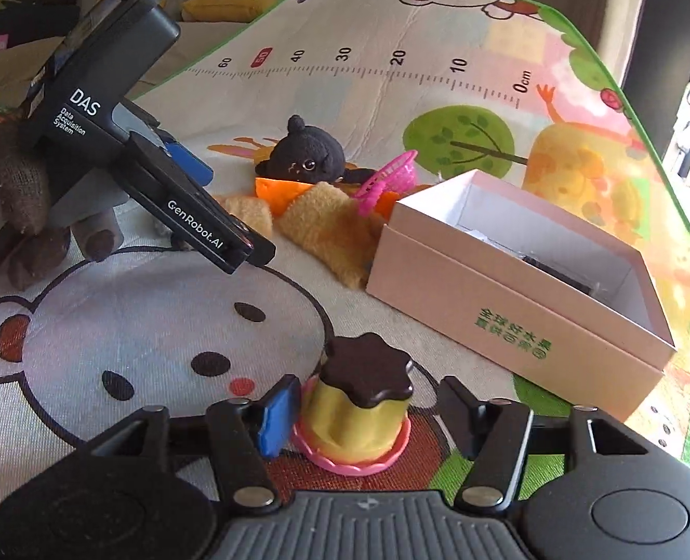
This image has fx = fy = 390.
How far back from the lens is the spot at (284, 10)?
Around 0.731 m
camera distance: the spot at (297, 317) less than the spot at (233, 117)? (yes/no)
Yes
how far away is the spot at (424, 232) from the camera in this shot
Around 0.228 m
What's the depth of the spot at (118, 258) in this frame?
Around 0.243 m
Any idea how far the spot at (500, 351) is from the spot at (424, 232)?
Around 0.088 m
